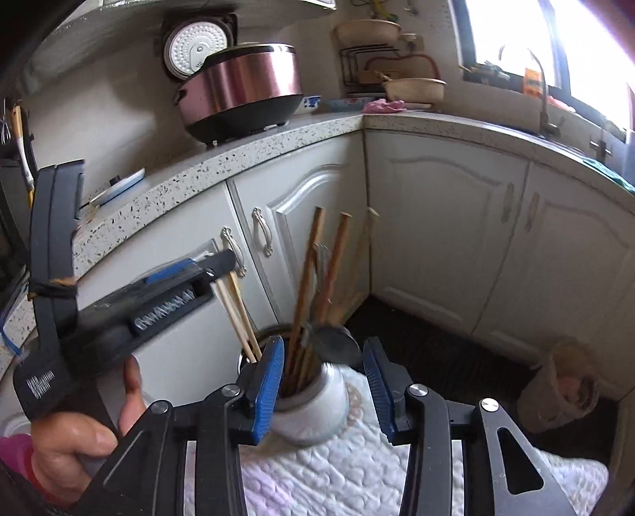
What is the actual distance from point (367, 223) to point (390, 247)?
0.463 feet

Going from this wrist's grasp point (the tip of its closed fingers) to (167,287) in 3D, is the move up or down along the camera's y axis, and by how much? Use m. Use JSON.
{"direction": "up", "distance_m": 0.034}

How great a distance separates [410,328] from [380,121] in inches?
29.46

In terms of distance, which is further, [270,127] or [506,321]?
[506,321]

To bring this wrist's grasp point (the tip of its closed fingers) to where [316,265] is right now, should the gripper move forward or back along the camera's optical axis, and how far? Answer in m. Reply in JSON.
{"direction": "forward", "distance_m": 0.077}

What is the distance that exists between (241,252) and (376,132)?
0.490m

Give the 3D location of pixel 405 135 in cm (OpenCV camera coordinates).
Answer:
(22.5, -38.2, 52.8)

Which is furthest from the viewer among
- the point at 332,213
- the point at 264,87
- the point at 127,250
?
the point at 332,213

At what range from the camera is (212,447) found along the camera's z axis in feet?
0.165

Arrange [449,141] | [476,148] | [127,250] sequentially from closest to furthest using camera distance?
[127,250] → [476,148] → [449,141]

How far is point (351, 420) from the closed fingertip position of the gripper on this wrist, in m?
0.191

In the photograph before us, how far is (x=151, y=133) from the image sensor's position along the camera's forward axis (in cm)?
51.5

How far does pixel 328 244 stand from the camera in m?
0.663

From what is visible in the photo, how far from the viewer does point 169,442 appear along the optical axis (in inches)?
1.99

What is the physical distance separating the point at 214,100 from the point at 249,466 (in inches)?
24.70

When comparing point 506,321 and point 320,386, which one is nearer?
point 320,386

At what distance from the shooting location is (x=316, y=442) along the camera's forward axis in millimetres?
242

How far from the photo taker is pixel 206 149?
17.80 inches

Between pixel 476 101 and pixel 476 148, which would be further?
pixel 476 101

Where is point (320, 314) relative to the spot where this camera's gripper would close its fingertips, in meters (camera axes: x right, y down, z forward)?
(0.000, -0.009, 0.070)

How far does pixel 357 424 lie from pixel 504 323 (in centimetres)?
70.5

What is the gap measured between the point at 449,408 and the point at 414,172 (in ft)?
2.164

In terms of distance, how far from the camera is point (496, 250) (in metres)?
0.551

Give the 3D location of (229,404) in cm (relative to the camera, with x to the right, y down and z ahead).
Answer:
(-2.9, 4.0, 6.9)

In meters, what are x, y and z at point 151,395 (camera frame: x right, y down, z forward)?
(-0.329, 0.222, 0.357)

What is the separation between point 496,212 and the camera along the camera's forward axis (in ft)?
1.619

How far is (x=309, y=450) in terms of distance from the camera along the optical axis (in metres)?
0.238
